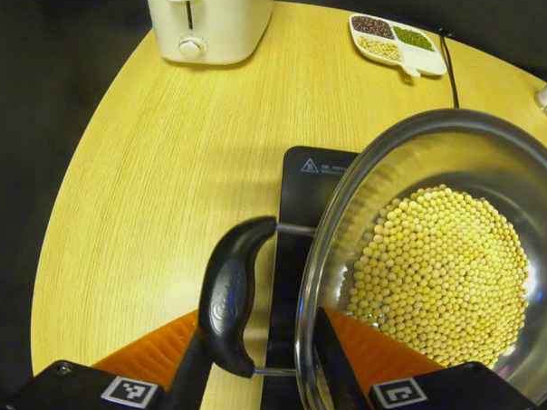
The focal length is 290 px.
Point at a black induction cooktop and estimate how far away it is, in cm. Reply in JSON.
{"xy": [321, 163], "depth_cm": 22.1}
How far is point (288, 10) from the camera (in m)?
0.426
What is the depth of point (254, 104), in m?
0.309
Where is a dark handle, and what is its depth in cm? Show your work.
Pixel: (228, 278)
Edges: (201, 288), (253, 296)
Size in the image = √((253 − 201)² + (296 − 288)²) = 53 px
Real size ≈ 2.2 cm
Distance = focal length × real size ÷ size in the image = 290 × 2.2 ÷ 53 = 12.0 cm
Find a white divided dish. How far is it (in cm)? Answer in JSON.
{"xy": [422, 61], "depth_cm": 36.3}
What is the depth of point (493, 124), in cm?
15.4
